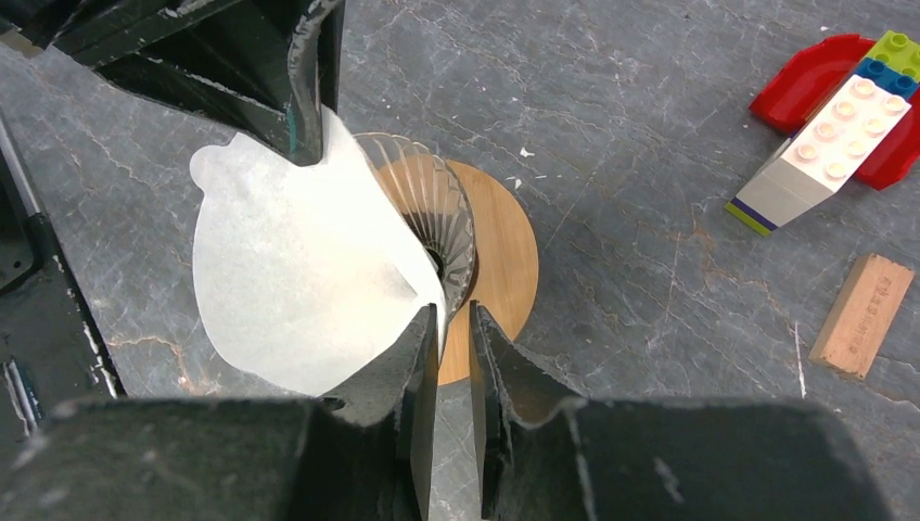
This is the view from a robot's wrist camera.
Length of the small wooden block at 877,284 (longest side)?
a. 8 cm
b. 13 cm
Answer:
a. 8 cm
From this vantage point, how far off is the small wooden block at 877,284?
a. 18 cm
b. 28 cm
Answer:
b. 28 cm
